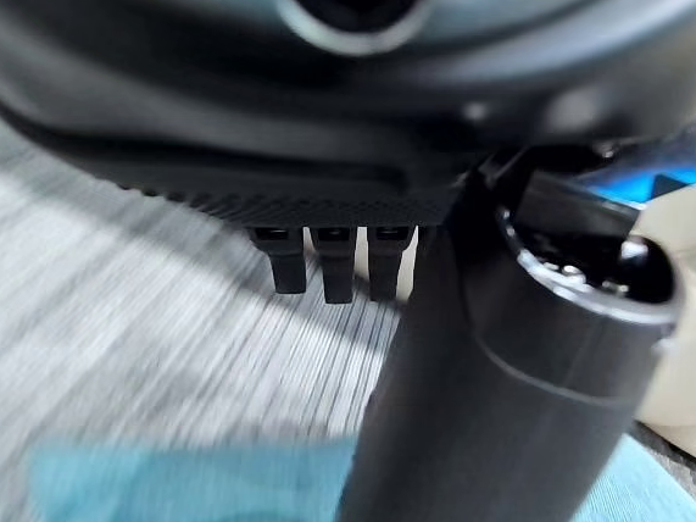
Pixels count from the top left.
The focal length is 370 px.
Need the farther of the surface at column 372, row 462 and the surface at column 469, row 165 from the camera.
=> the surface at column 372, row 462
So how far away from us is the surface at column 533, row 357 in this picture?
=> 58 mm
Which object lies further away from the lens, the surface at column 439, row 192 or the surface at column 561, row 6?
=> the surface at column 439, row 192
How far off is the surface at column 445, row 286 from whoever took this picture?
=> 65 mm
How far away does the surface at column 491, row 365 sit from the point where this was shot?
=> 62 mm
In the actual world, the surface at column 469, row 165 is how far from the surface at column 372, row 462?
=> 71 mm
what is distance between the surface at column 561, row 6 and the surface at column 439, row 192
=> 33 mm
